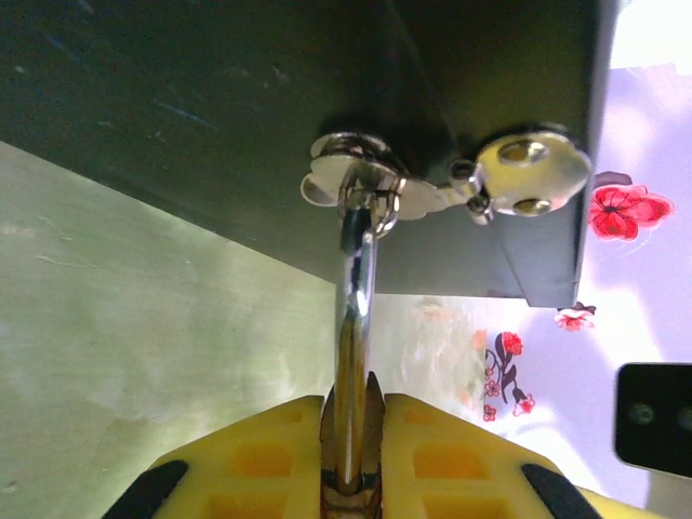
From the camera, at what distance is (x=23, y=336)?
0.072 metres

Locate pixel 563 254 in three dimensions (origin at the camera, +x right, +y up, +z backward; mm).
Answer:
(49, 1, -96)

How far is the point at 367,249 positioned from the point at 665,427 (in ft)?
0.576

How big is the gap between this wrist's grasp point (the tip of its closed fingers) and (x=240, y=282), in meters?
0.046

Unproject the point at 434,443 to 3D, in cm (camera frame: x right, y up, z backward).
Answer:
(1.5, -3.0, -7.0)

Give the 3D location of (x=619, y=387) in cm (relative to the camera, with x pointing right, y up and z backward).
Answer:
(11.9, -5.6, -18.3)

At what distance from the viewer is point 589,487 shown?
0.488 m

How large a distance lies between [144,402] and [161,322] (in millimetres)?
18

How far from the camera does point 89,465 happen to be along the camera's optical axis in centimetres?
8.2

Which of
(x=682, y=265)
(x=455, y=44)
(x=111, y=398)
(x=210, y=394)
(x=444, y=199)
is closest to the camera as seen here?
(x=455, y=44)

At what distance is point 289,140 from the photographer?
2.25 inches

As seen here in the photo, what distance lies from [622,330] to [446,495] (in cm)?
54.4

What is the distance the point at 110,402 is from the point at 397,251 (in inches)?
2.80

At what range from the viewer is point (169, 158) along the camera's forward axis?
6.7cm

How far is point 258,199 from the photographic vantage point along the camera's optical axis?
79 mm

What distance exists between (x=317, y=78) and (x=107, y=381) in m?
0.075

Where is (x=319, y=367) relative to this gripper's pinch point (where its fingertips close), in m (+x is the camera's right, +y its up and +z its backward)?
(-0.011, -0.011, -0.064)

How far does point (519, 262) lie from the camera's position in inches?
4.12

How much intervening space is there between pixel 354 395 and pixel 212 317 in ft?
0.199

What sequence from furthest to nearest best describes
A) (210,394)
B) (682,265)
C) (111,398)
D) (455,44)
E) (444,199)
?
1. (682,265)
2. (210,394)
3. (111,398)
4. (444,199)
5. (455,44)

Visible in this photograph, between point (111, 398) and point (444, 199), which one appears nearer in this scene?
point (444, 199)

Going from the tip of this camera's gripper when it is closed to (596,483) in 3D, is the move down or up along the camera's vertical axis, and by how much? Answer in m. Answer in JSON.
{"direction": "down", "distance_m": 0.230}

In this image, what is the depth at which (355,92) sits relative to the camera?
0.152 ft

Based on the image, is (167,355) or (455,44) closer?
(455,44)

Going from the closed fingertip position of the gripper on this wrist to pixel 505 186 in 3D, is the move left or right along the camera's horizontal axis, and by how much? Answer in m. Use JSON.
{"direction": "right", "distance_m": 0.021}

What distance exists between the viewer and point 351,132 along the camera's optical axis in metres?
0.053
